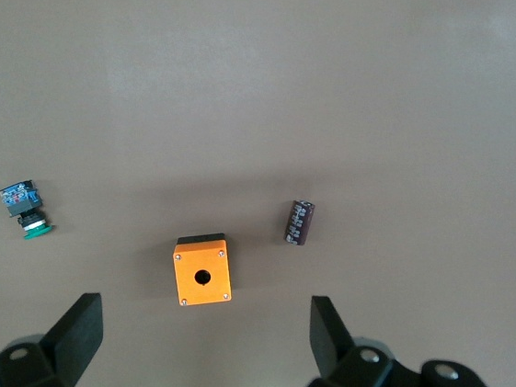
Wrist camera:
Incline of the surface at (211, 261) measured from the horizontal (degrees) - 2°
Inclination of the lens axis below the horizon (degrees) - 75°
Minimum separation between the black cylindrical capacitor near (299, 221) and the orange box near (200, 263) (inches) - 3.5 inches
